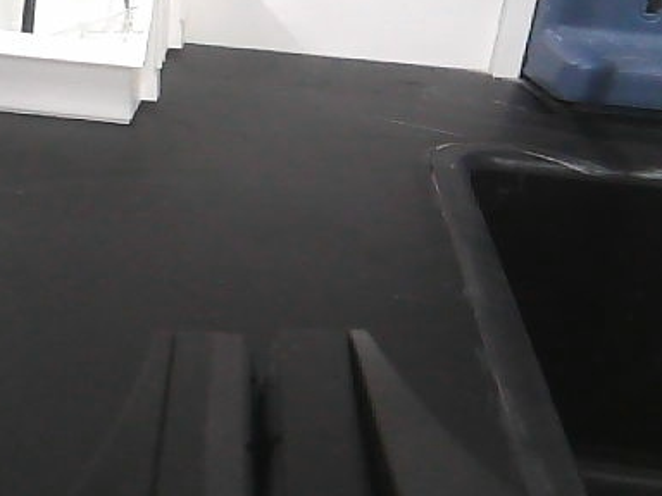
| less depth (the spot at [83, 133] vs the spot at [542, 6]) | the spot at [83, 133] |
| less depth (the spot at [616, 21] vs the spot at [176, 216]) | the spot at [176, 216] |
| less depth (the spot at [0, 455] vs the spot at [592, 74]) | the spot at [0, 455] |
